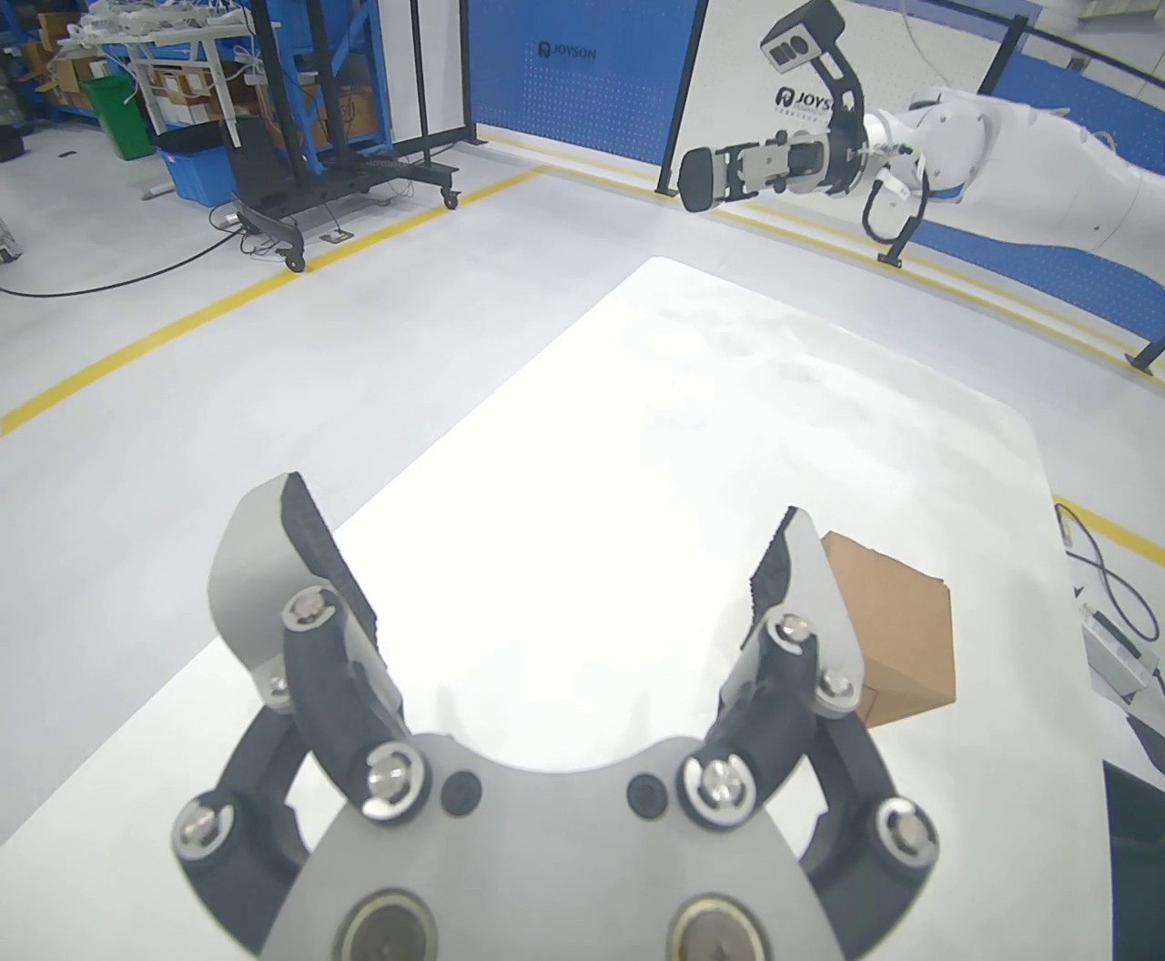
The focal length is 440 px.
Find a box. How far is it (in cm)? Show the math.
Position in the image: (896, 628)
Endpoints: (883, 554), (918, 712)
Size in the image = √((918 - 883)² + (712 - 554)²) = 162 px
Physical size ≈ 9.3 cm
Depth = focal length × physical size / size in the image = 440 × 9.3 / 162 = 25.3 cm
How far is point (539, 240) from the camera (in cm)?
213.6
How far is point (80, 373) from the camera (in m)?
1.27
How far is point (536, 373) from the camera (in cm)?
47.1
